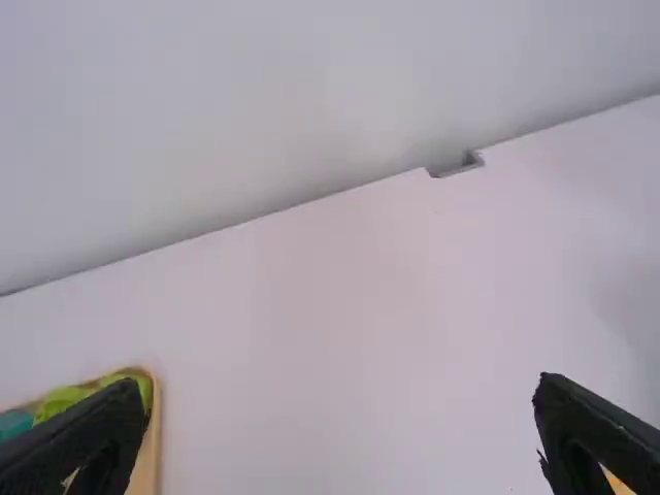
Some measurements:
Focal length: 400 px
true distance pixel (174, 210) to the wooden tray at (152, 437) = 26.6 centimetres
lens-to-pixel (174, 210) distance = 48.9 centimetres
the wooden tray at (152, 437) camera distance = 31.9 centimetres
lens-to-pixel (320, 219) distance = 46.8 centimetres
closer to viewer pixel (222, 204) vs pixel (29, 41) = Pixel (29, 41)
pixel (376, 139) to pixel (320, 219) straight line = 12.0 centimetres
